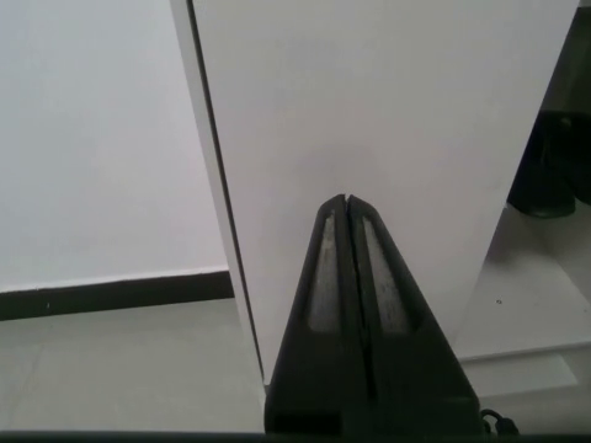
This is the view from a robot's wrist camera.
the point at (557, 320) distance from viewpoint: 51.0cm
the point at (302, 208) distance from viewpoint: 28.3cm
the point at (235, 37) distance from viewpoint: 20.6cm
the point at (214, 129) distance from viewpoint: 23.6cm
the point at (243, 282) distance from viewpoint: 32.4cm
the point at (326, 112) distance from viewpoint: 23.9cm
